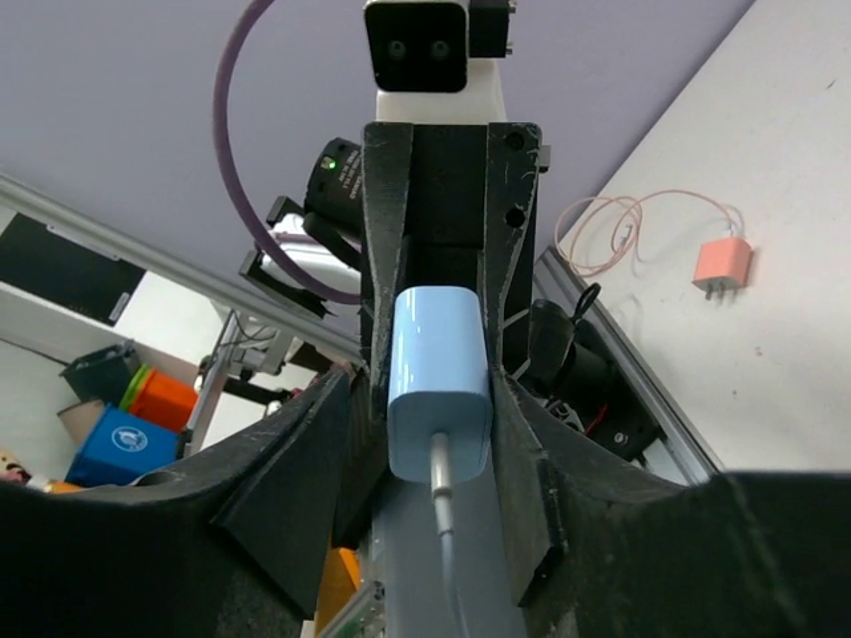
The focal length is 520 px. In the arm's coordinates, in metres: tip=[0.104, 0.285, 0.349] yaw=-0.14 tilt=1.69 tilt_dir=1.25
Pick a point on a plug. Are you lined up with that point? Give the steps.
Plug: at (725, 258)
Going straight down, the gripper lands at: (417, 381)
Error right in the image ~ 0.027 m
Error up in the image ~ 0.313 m
Image right, in the arm's axes = (cos(yaw), sin(yaw)) = (cos(-0.14), sin(-0.14)) = (0.990, -0.140)
Image up, in the arm's axes = (-sin(yaw), cos(yaw)) = (0.140, 0.990)
Move = error right * image right + error up * image up = 0.027 * (0.990, -0.140) + 0.313 * (0.140, 0.990) = (0.071, 0.306) m
Target = tip + move = (0.104, 0.285) + (0.071, 0.306) = (0.175, 0.591) m
Distance to move = sqrt(0.071**2 + 0.306**2) = 0.314 m
Lined up (within 0.02 m)? 0.314 >= 0.02, so no
